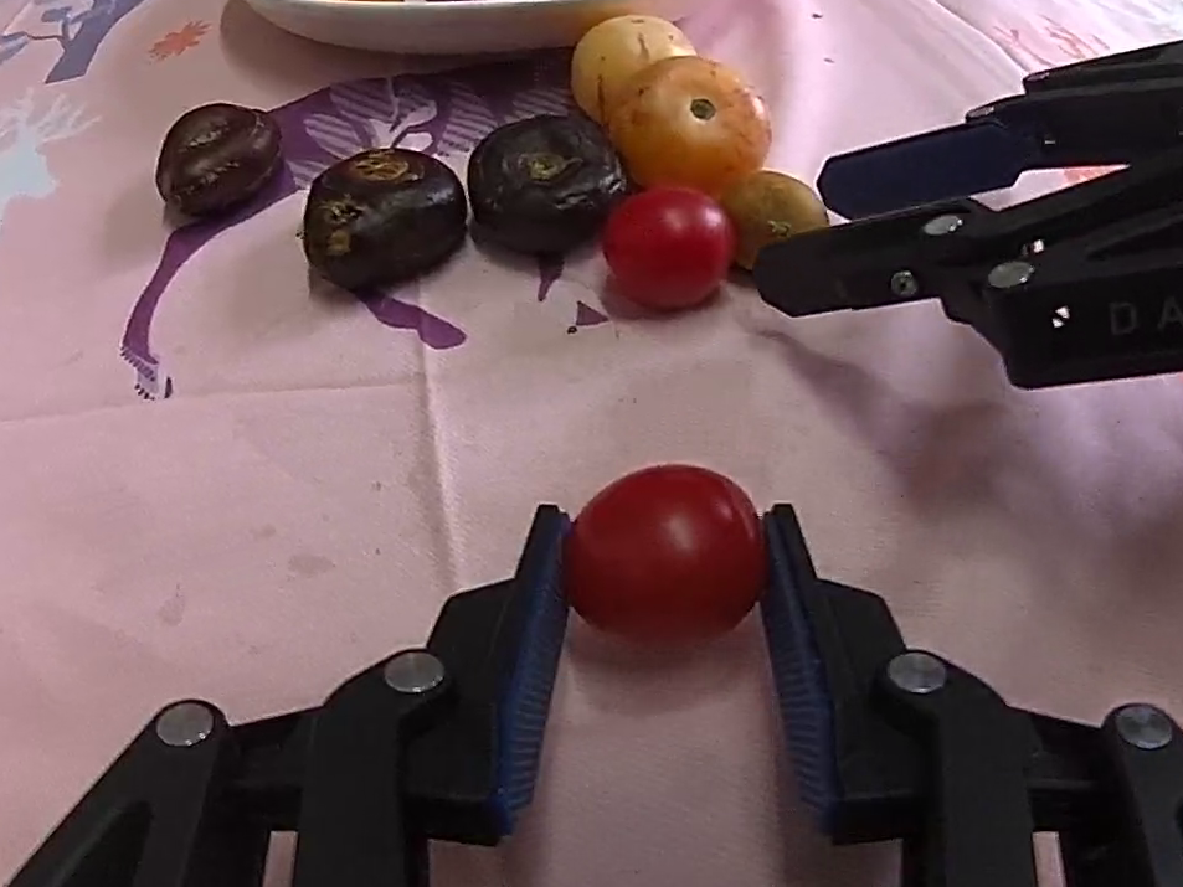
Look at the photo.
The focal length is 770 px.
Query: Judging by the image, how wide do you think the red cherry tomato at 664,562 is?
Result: My estimate is 3.0 centimetres.
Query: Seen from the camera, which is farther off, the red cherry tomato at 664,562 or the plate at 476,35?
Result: The plate is more distant.
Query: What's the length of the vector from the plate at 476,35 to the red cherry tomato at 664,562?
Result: Estimated: 18.8 centimetres.
